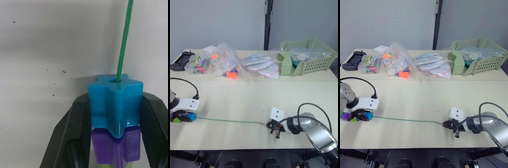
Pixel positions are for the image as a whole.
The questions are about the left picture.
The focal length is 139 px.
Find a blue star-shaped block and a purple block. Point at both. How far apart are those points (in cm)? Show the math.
Blue star-shaped block: at (115, 102), depth ≈ 7.6 cm
Purple block: at (116, 146), depth ≈ 9.0 cm
Difference across the image ≈ 3.1 cm
Depth difference = 9.0 - 7.6 = 1.4 cm
Total distance = √(difference across the image² + depth difference²) = √(3.1² + 1.4²) = 3.4 cm
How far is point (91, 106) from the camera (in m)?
0.085
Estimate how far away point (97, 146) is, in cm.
9.7
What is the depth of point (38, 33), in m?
0.091
